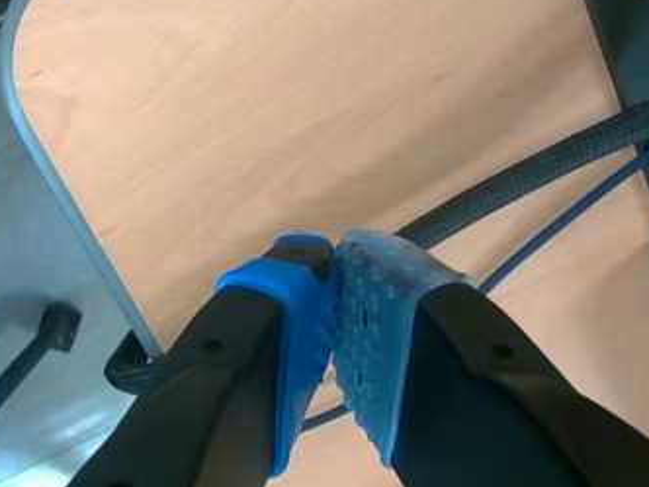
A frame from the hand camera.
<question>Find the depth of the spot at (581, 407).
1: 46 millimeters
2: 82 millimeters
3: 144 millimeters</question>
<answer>2</answer>
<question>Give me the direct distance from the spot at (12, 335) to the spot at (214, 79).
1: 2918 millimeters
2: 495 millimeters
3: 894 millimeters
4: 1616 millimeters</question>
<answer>3</answer>
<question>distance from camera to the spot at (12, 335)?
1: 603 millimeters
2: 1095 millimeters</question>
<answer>2</answer>
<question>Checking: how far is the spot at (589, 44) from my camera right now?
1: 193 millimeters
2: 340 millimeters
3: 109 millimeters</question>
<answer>2</answer>
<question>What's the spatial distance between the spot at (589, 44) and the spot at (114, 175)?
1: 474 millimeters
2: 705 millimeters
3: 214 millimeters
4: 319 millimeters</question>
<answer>3</answer>
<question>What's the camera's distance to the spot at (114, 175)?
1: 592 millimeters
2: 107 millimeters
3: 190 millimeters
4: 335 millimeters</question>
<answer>4</answer>
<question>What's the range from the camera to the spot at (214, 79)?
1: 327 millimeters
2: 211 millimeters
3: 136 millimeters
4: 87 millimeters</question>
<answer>1</answer>
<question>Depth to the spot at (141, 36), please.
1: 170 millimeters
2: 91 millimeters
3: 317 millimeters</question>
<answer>3</answer>
